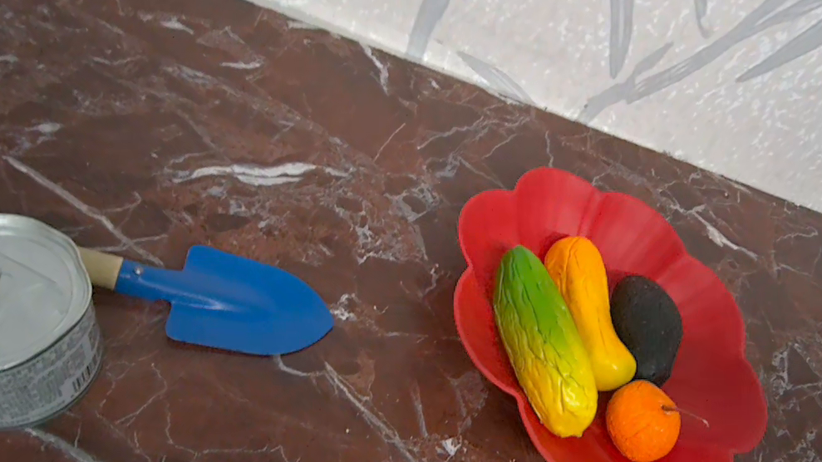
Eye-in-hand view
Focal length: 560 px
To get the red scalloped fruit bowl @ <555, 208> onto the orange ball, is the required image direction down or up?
Down.
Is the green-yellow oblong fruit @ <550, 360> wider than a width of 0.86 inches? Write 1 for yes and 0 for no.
1
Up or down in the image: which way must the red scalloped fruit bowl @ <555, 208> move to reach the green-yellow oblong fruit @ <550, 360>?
Down.
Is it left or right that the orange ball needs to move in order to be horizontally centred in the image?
Left.
